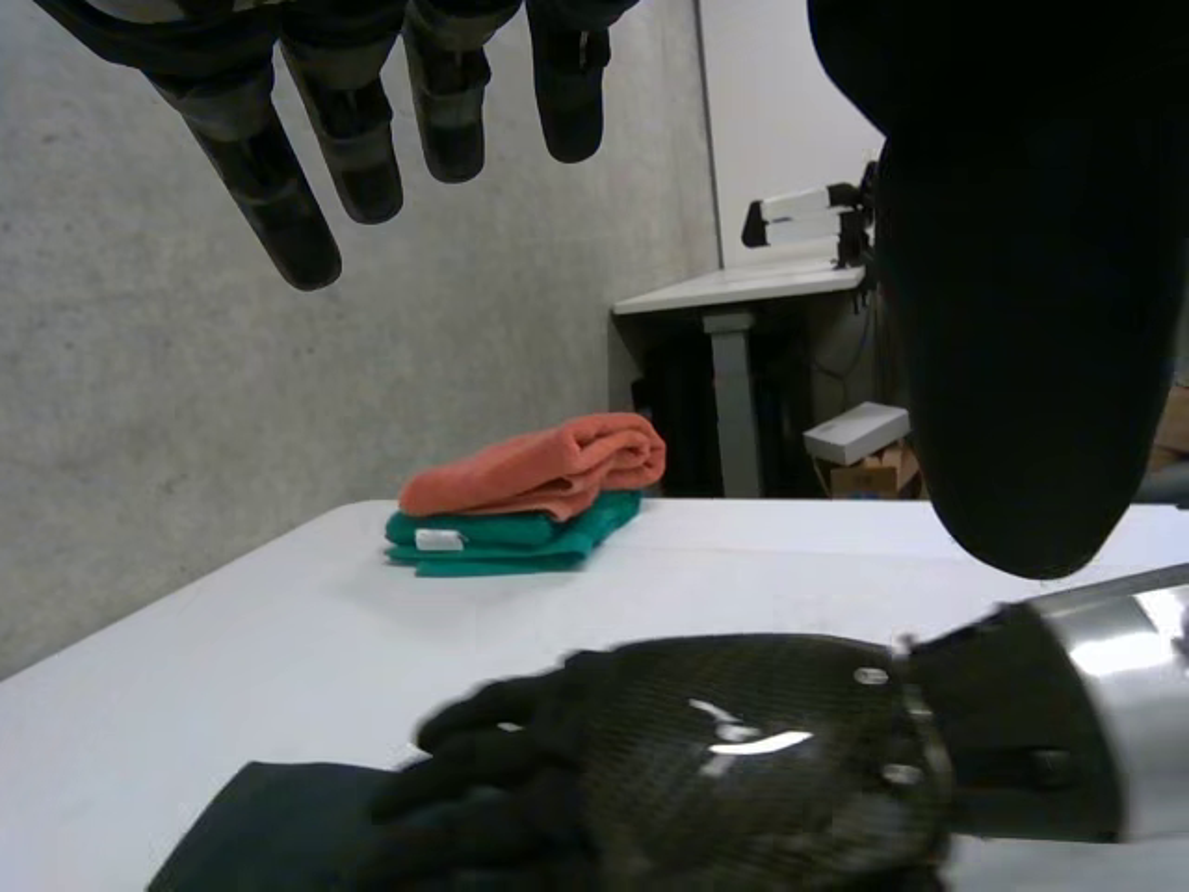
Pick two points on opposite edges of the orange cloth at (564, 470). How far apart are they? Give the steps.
Physical size ~ 25.0 cm
Endpoints: (416, 516), (662, 441)
Size in pixels = sqrt((662 - 416)**2 + (516 - 441)**2) = 257 px
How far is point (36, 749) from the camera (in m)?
0.498
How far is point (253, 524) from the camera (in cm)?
85.2
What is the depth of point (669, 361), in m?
2.052
